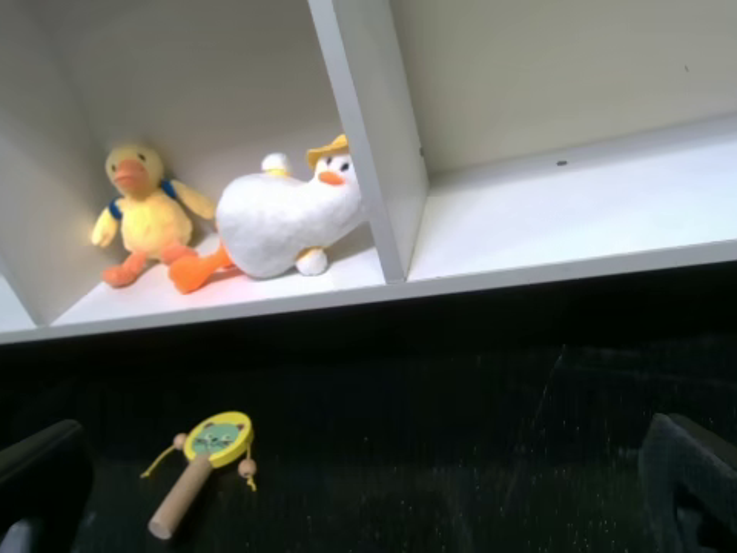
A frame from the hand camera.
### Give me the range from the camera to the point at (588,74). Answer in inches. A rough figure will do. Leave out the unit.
17

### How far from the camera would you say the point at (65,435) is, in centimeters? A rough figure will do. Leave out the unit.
8

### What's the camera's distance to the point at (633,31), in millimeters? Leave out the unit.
406

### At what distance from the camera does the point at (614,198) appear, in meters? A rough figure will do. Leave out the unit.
0.35

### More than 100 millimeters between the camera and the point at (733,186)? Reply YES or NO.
YES.

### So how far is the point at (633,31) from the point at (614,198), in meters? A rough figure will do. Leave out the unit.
0.16

